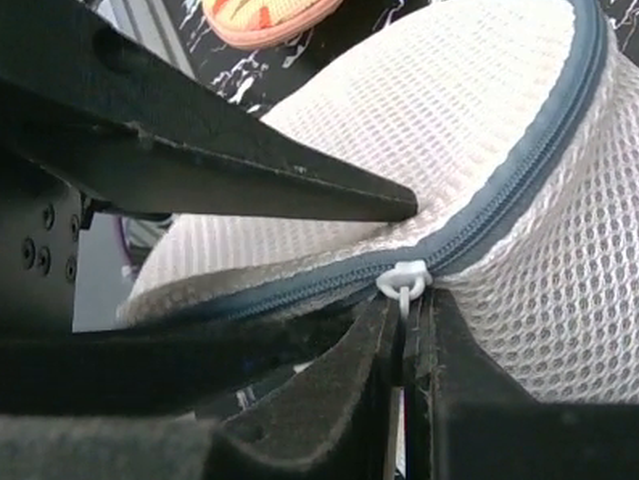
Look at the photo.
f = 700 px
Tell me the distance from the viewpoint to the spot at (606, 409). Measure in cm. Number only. 3.2
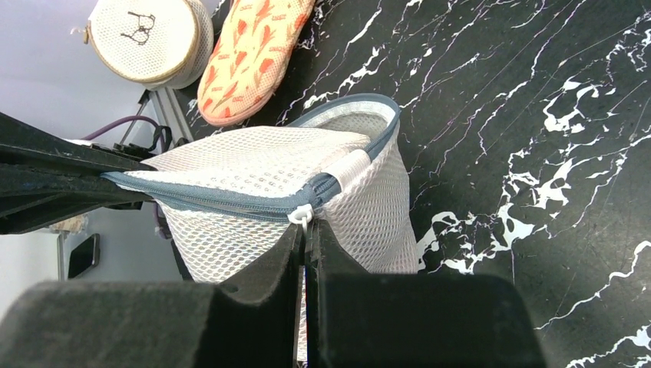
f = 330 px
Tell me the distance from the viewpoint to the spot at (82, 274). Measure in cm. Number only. 70.5
